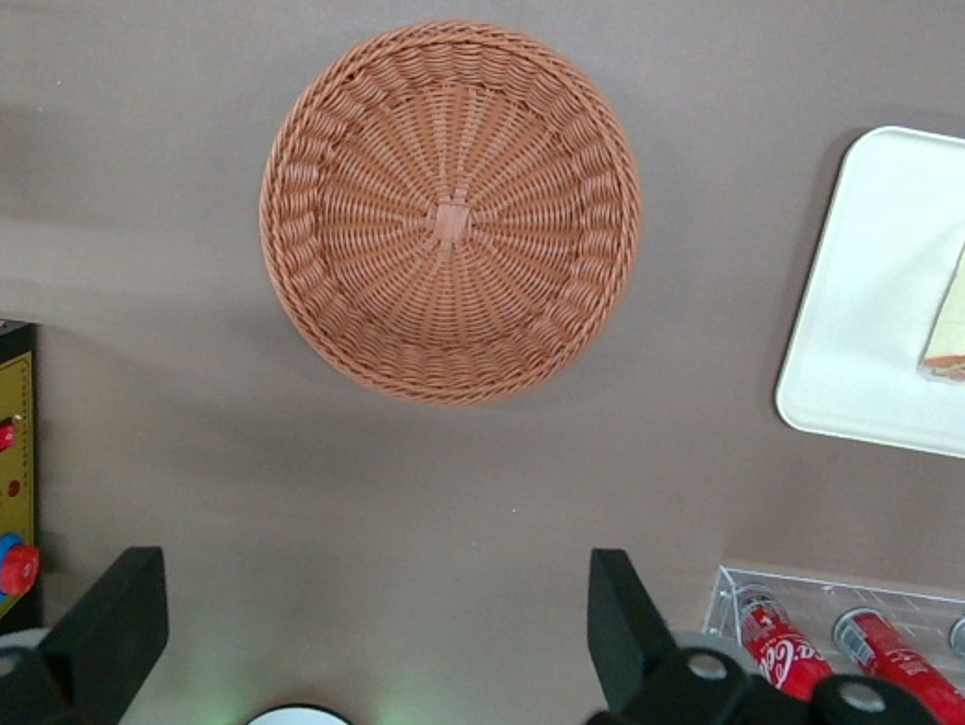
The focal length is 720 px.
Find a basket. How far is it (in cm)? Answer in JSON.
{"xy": [451, 208], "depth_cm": 59.3}
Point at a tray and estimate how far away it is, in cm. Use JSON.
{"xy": [910, 193], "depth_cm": 59.4}
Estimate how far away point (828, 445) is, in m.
0.648
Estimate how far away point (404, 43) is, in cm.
52.6
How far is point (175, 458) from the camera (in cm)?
66.1
